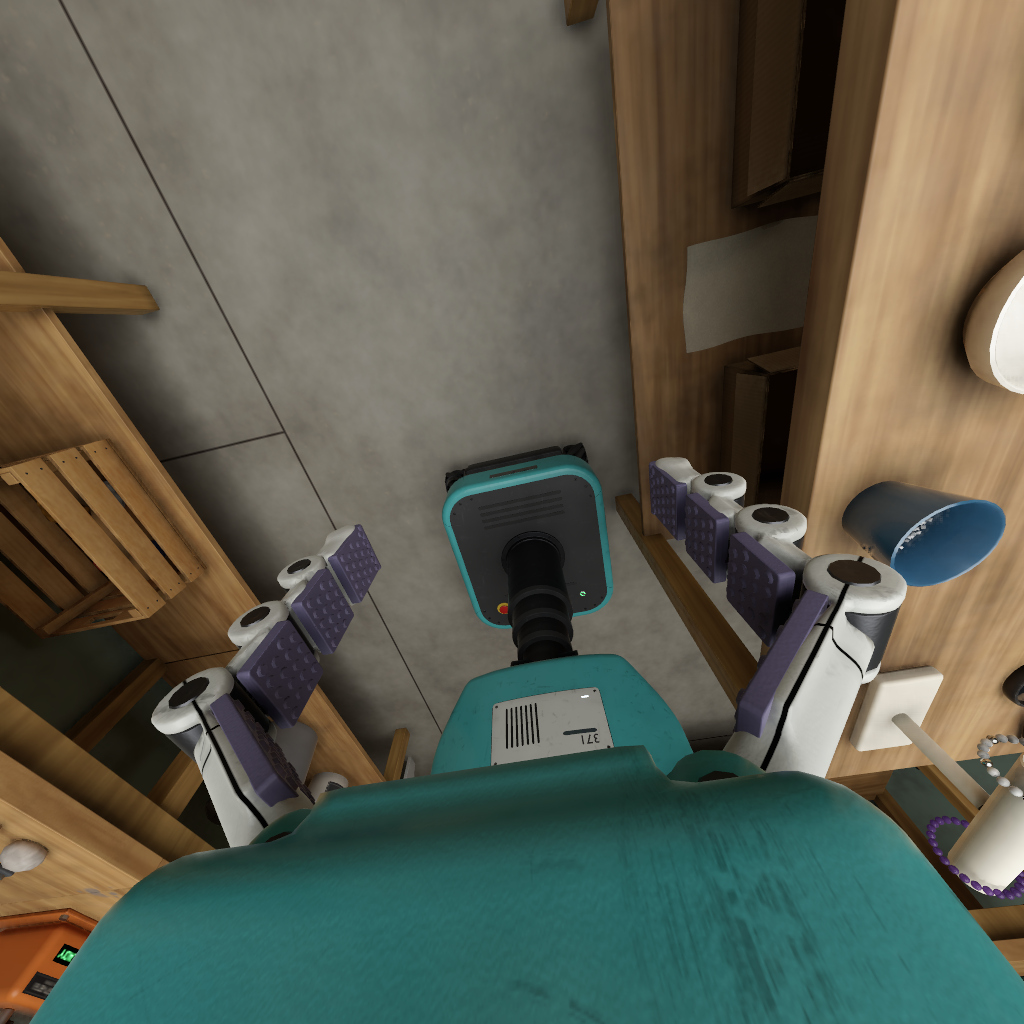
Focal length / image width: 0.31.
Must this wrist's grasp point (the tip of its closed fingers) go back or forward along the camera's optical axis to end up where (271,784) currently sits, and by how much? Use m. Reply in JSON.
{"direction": "back", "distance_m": 0.088}

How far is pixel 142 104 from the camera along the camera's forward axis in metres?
0.824

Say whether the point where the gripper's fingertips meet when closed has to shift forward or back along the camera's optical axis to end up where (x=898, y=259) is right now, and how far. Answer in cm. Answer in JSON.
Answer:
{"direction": "forward", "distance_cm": 9.7}

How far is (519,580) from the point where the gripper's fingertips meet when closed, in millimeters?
802

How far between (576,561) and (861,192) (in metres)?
0.973

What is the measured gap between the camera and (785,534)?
8.6 centimetres

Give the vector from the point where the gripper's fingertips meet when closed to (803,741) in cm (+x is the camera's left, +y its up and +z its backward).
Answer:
(-4.6, -3.2, 9.6)

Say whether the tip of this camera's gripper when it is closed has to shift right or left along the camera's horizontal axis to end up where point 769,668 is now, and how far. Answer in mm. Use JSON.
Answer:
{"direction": "right", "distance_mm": 44}

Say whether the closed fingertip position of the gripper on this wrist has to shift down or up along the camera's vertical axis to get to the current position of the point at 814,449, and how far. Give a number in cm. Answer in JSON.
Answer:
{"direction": "up", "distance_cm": 5.6}

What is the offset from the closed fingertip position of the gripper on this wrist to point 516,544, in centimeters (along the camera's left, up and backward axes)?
(-1.6, -9.4, -93.1)

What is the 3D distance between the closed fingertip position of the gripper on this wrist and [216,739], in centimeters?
10.5

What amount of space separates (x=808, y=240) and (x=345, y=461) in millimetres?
1310

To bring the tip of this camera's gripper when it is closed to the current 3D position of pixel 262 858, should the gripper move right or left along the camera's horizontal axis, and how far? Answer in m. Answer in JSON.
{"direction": "left", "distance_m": 0.025}

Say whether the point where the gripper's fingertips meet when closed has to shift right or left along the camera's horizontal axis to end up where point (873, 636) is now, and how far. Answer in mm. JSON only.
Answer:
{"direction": "right", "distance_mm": 71}

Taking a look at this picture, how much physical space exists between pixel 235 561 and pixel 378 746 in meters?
1.260

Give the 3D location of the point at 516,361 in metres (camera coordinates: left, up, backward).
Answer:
(-0.013, 0.450, -1.088)

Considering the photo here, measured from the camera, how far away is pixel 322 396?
3.687 feet

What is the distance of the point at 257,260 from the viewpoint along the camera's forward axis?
0.962 m

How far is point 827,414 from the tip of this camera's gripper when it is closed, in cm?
30.6

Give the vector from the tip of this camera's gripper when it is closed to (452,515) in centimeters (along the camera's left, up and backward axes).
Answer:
(17.0, -0.8, -90.4)
